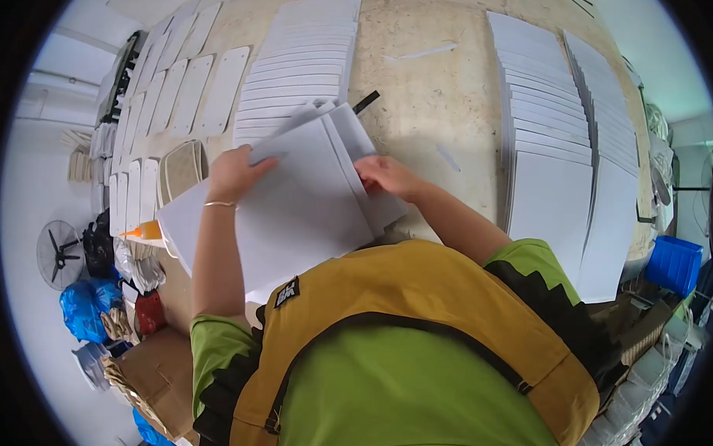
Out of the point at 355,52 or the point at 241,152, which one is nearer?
the point at 241,152

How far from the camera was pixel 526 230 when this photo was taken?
42.7 centimetres

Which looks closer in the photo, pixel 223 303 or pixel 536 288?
pixel 536 288

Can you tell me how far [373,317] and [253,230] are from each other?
0.357 metres

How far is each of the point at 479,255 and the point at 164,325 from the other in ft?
7.866

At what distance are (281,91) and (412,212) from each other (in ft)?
1.363

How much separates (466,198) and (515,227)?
0.430 feet

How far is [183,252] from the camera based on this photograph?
0.419 m

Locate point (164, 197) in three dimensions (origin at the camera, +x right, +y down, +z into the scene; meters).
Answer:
(-0.572, -0.073, 0.539)

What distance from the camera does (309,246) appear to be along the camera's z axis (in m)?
0.474

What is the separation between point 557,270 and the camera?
0.211 meters

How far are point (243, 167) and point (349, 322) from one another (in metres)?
0.302

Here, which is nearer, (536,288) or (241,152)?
(536,288)

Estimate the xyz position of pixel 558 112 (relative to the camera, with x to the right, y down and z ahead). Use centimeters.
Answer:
(48.9, -26.7, 37.6)

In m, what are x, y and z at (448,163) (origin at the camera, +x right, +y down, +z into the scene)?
(0.201, -0.130, 0.485)

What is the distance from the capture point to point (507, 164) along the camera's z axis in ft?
1.473

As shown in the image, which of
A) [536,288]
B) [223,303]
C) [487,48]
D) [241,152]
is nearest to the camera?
[536,288]

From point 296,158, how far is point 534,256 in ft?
1.397

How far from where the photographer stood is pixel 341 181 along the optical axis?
45.0 centimetres

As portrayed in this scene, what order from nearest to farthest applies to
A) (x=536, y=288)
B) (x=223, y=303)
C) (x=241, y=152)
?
(x=536, y=288) < (x=223, y=303) < (x=241, y=152)

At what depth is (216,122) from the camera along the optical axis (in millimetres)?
562

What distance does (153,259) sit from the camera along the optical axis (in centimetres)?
143.5

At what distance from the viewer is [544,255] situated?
0.805ft
